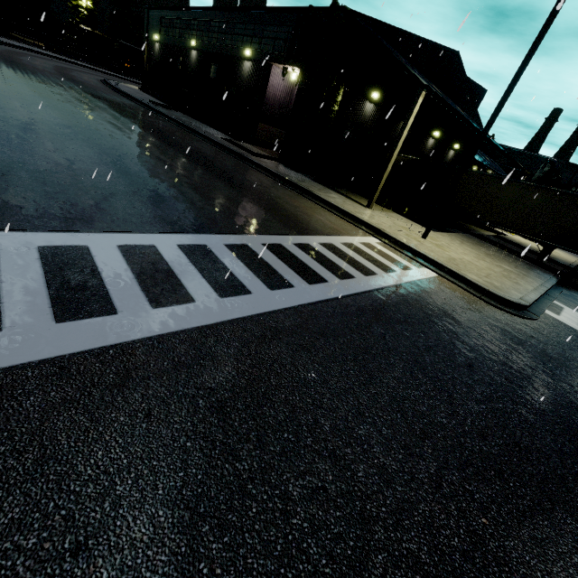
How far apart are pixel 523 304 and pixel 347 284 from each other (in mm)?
6242

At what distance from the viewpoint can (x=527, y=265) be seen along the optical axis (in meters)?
15.6

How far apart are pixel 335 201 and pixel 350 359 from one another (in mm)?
10543

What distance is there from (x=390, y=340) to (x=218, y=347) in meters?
3.14

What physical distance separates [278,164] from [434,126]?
15.8 meters

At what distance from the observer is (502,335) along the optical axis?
705 centimetres

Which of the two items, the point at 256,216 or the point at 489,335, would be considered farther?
the point at 256,216

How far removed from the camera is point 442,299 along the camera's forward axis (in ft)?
25.8

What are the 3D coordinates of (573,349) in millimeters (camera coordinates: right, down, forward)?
(7691, 1621, 7801)

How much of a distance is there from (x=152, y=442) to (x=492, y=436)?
4.29 meters

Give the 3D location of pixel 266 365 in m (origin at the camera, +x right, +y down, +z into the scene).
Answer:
(-0.29, 0.99, 3.76)

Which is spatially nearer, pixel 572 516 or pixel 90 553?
pixel 90 553

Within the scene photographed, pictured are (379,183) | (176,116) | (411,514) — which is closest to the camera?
(411,514)

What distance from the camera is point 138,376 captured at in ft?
10.0

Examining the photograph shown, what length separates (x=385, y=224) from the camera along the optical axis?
1268 cm

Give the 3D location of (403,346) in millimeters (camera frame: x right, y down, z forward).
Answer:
(2055, 1032, 5199)

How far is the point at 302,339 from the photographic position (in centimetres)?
446

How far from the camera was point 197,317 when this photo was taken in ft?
13.5

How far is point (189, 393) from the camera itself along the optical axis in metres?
3.07

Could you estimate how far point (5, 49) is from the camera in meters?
28.5

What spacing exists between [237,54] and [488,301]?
2342cm

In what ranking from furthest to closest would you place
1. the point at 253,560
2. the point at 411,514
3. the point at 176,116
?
the point at 176,116 > the point at 411,514 > the point at 253,560

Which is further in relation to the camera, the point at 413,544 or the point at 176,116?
the point at 176,116
